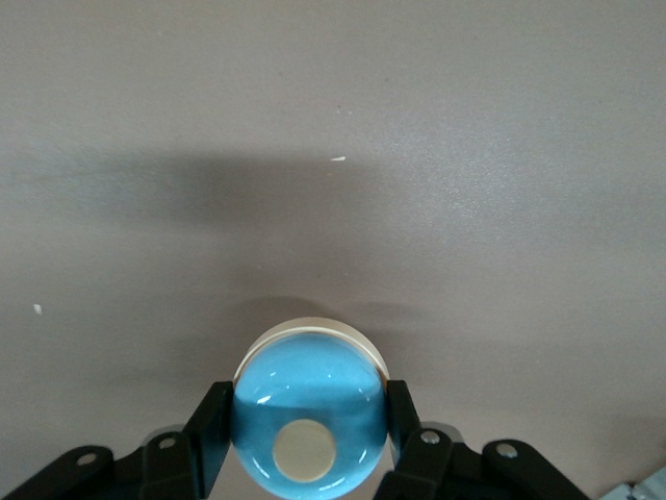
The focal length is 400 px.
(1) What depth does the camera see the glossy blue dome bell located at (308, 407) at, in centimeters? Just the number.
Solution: 12.8
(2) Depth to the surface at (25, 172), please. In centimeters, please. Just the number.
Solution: 18.9
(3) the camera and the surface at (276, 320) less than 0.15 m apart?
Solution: no
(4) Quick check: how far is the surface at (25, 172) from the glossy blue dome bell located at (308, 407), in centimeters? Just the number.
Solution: 17.5
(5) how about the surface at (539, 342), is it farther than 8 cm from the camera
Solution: yes
